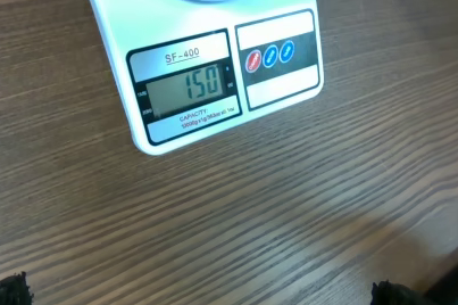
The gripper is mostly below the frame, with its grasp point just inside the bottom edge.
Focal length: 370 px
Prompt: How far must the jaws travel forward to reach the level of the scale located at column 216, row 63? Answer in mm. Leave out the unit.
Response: 160

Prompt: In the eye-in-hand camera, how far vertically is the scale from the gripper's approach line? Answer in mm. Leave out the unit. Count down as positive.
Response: -31

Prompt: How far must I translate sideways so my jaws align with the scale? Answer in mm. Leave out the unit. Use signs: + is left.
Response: -3

